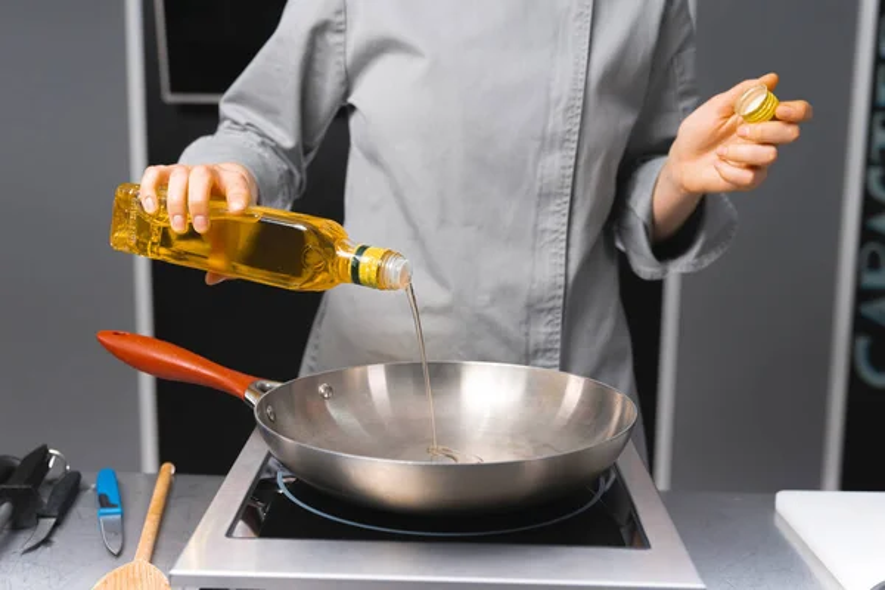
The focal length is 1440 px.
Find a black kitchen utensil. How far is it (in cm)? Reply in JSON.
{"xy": [55, 508], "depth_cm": 120.2}
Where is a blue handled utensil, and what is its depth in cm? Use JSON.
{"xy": [109, 511], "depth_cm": 119.3}
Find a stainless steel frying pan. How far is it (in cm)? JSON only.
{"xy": [394, 425], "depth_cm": 116.8}
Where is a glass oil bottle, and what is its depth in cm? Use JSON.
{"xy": [255, 245], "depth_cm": 123.2}
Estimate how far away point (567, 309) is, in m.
1.447
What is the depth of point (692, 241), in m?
1.430
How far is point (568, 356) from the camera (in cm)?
146.2
